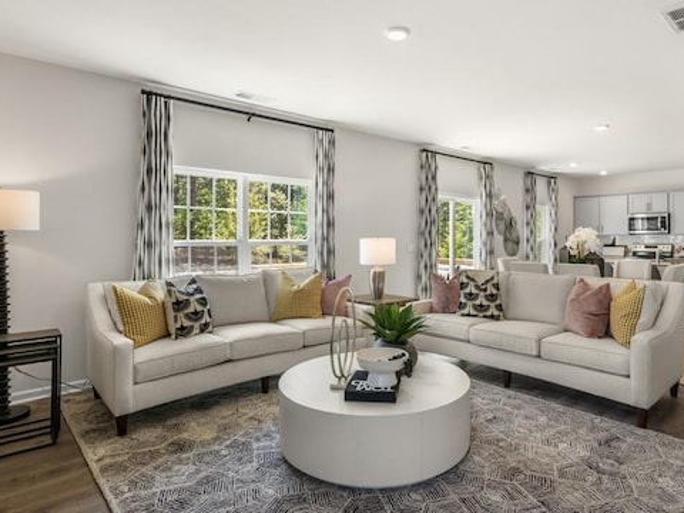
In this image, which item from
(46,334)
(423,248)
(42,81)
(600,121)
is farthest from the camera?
(423,248)

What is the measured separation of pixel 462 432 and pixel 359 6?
256cm

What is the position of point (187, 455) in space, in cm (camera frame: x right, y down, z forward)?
(-90, 118, 275)

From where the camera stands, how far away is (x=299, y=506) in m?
2.17

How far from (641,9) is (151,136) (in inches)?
153

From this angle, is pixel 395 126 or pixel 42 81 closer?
pixel 42 81

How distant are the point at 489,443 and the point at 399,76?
2972 mm

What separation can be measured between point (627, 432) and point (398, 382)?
161cm

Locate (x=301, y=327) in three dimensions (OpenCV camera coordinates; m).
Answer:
(-0.35, 0.62, 4.04)

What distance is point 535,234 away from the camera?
28.9 feet

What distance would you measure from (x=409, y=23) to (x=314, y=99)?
1795mm

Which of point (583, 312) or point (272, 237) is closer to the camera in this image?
point (583, 312)

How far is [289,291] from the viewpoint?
4.33 meters

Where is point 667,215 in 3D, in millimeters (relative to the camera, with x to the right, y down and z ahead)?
(6457, -806, 8431)

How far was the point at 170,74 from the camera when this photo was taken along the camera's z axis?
4006 mm

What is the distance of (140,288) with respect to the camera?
3747 millimetres

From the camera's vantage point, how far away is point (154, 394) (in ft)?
10.4

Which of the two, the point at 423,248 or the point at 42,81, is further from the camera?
the point at 423,248

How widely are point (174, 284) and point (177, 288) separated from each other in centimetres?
10

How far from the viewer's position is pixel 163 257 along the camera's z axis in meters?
4.28

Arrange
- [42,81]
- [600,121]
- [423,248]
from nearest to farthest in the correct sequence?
[42,81] → [600,121] → [423,248]

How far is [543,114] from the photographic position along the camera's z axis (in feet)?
16.1

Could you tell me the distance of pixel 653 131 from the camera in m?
5.50
